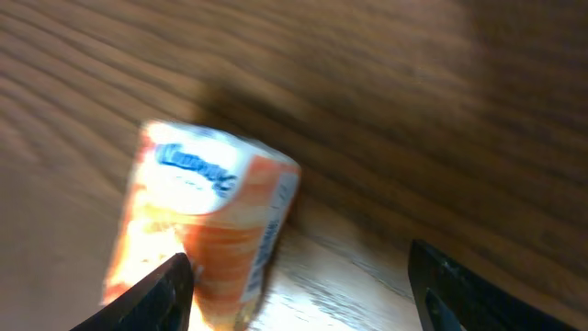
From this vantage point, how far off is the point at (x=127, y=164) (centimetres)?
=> approx. 14.3 centimetres
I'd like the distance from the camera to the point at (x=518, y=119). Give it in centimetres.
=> approx. 9.9 centimetres
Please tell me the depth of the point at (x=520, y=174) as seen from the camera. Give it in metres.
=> approx. 0.099 metres
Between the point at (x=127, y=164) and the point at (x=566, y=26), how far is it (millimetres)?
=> approx. 180 millimetres
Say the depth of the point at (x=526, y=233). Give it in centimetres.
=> approx. 9.8 centimetres
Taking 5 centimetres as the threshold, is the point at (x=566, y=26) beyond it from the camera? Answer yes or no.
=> yes
